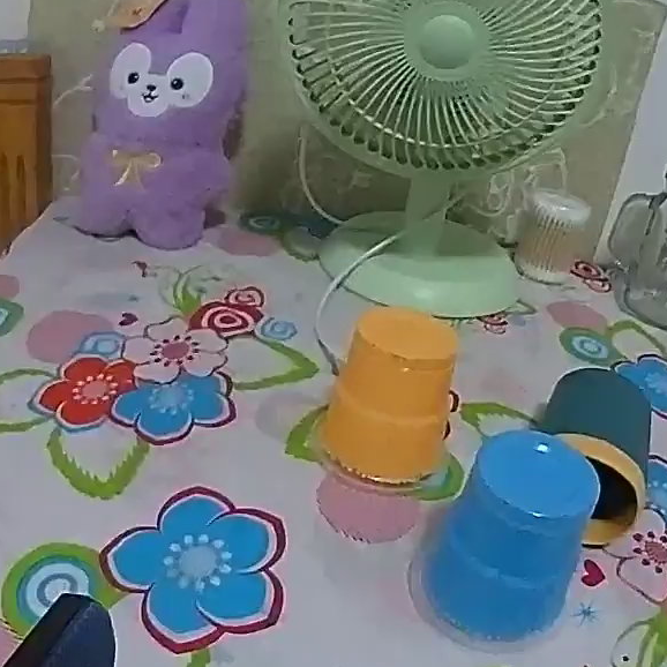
Estimate the orange cup at column 391, row 401's real width, not how big it looks in the image. Maybe 5.8 centimeters.
Say which is more distant from the camera: the orange cup at column 391, row 401 or the purple plush toy at column 154, row 166. The purple plush toy is more distant.
What is the maximum extent of the orange cup at column 391, row 401? Probably 9.0 centimeters.
Let me check the distance from the orange cup at column 391, row 401 to the purple plush toy at column 154, row 166. That's roughly 32.8 centimeters.
